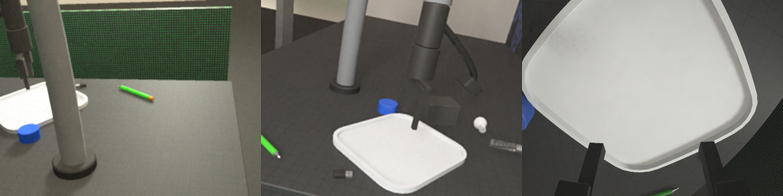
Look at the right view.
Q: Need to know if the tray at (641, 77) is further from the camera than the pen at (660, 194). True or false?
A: false
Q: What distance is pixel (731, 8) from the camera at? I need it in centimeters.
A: 13.0 centimeters
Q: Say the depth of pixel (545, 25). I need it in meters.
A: 0.128 meters
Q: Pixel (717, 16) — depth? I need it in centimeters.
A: 13.1 centimeters
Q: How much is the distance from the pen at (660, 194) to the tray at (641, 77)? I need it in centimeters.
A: 28.5 centimeters
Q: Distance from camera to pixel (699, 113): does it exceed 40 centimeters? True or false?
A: false
